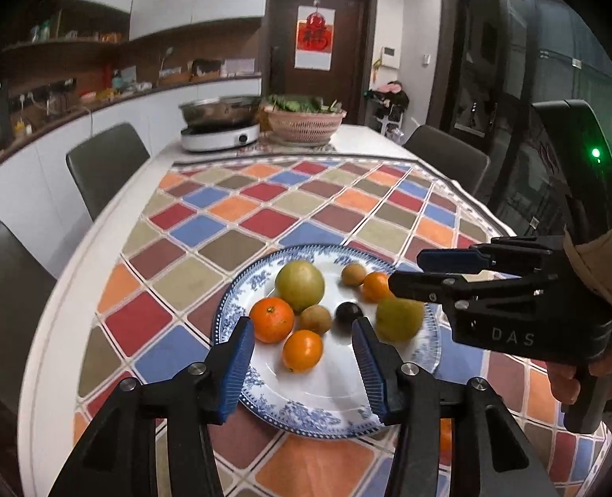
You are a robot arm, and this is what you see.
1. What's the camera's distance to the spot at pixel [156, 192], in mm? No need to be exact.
Roughly 434 mm.
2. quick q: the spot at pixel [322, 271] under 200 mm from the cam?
Nope.
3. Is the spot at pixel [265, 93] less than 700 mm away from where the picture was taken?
Nope.
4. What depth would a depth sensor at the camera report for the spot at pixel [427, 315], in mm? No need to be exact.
Roughly 225 mm.
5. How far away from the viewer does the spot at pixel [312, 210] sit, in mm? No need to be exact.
Roughly 394 mm.
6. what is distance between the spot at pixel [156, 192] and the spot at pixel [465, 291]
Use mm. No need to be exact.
Roughly 530 mm.
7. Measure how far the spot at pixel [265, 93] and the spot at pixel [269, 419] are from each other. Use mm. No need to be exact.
Roughly 2132 mm.
